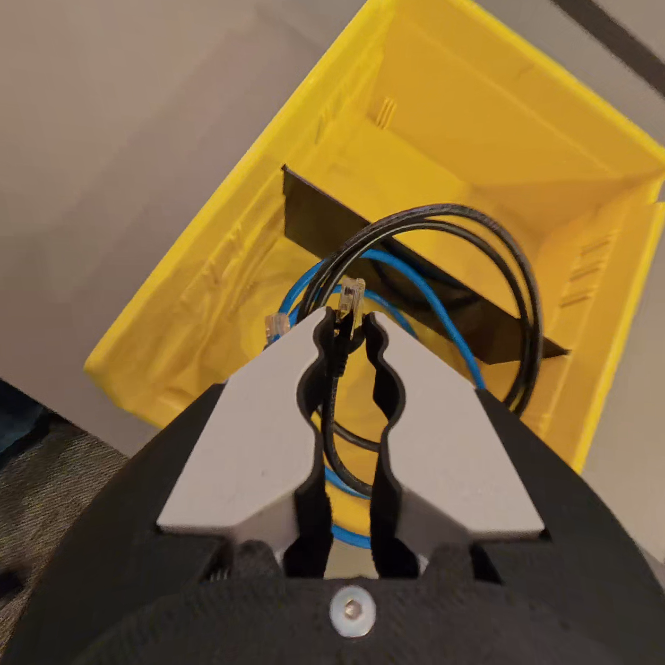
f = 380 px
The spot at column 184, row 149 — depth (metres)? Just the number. 0.290
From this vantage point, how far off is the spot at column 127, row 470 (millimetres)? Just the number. 73
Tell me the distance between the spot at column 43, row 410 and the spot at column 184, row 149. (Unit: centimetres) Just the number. 25.0
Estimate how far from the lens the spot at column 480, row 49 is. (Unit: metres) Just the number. 0.241
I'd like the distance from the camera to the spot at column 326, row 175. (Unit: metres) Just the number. 0.300
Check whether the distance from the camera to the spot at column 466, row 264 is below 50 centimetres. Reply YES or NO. YES
